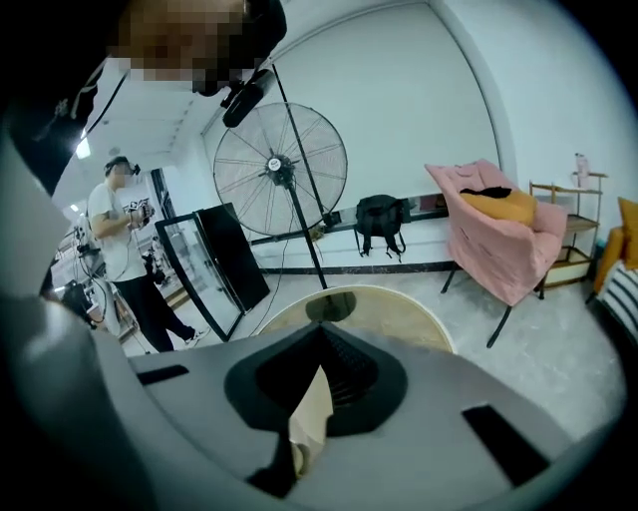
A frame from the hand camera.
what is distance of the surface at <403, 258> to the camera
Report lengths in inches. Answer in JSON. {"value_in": 47.2}
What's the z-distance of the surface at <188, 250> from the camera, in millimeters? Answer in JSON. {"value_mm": 931}
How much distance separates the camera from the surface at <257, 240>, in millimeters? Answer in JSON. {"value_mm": 2286}
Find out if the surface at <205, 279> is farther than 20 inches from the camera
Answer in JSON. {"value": true}
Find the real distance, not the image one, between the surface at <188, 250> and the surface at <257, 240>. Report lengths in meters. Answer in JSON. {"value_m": 1.361}
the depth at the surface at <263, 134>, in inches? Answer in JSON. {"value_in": 28.1}
